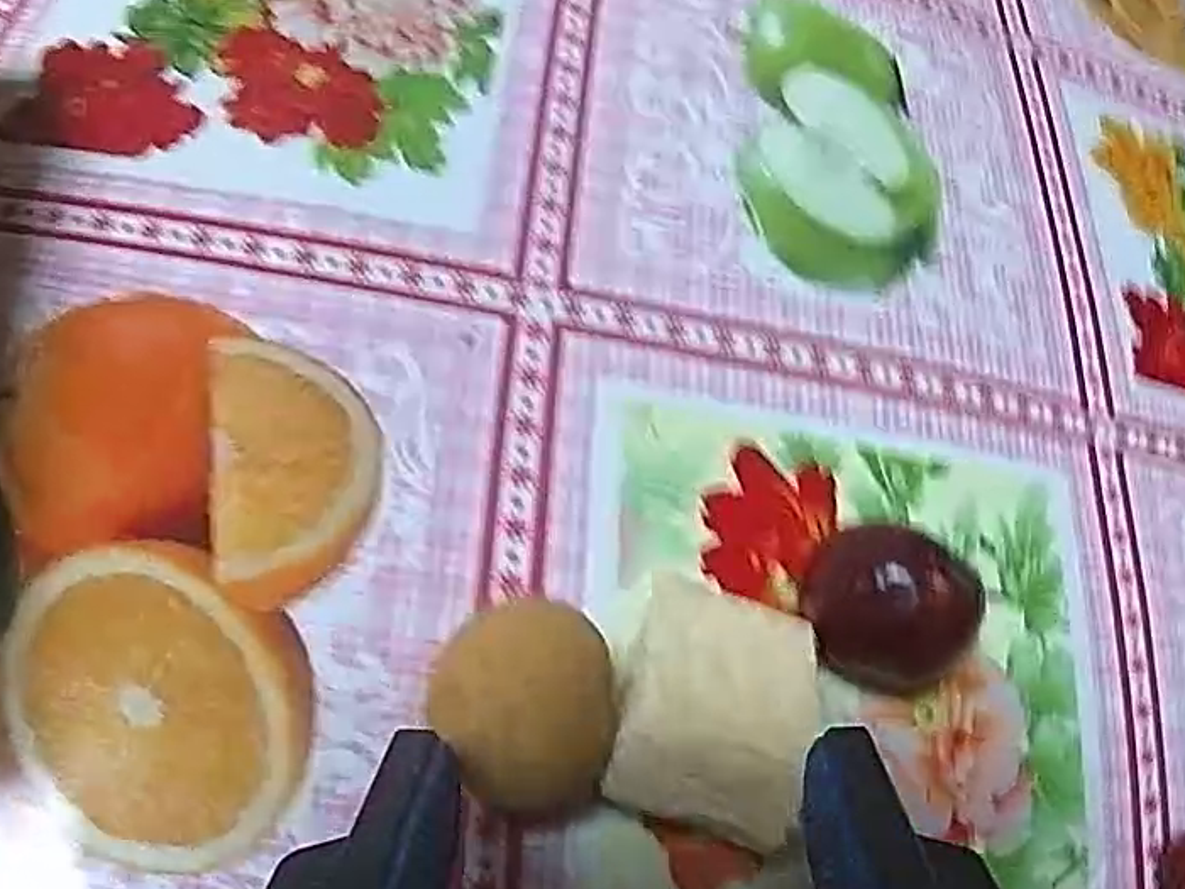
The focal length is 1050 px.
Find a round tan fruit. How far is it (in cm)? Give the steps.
Pixel: (522, 708)
Edges: (519, 596), (519, 818)
Size in the image = 818 - 596 = 222 px
Physical size ~ 3.0 cm
Distance = focal length * physical size / size in the image = 1050 * 3.0 / 222 = 14.2 cm
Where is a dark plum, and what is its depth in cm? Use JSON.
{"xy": [898, 607], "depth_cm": 15.1}
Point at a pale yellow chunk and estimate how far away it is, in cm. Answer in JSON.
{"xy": [710, 732], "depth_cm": 13.6}
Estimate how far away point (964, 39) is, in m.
0.250
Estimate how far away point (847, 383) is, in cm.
19.2
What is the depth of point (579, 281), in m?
0.184
